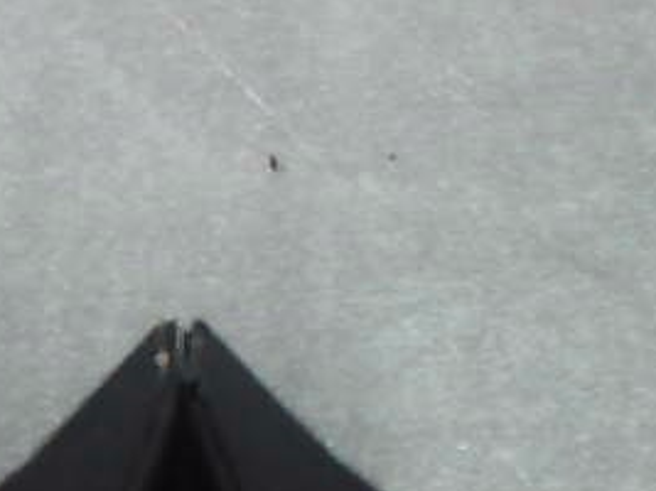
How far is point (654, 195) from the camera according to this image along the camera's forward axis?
0.273 meters

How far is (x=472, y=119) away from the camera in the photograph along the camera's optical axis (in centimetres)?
28.3

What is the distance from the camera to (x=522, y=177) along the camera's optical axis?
0.271 meters

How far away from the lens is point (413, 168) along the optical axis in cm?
26.9

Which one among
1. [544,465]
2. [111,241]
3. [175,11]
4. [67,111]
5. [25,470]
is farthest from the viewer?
[175,11]

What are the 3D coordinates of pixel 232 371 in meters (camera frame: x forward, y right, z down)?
(0.115, -0.010, 0.013)

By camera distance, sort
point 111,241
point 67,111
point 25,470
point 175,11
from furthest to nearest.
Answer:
point 175,11 → point 67,111 → point 111,241 → point 25,470

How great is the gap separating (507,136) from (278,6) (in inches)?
2.84

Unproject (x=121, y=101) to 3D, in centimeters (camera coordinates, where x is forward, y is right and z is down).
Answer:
(27.1, -5.1, -3.5)

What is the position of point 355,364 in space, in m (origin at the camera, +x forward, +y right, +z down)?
(0.230, 0.005, 0.024)

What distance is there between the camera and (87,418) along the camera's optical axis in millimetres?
105

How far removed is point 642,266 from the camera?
258mm

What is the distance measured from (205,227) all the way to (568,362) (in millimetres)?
80

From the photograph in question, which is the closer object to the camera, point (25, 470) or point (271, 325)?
point (25, 470)

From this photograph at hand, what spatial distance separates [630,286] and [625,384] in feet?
0.086

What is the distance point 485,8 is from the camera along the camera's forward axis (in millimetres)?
313

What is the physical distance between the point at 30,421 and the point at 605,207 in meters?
0.139

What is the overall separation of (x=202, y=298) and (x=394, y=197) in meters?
0.054

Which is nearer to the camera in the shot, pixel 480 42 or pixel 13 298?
pixel 13 298

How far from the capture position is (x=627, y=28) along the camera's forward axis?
0.314 m

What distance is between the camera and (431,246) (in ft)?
0.830

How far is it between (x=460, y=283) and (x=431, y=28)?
0.089m

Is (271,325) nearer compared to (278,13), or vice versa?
(271,325)
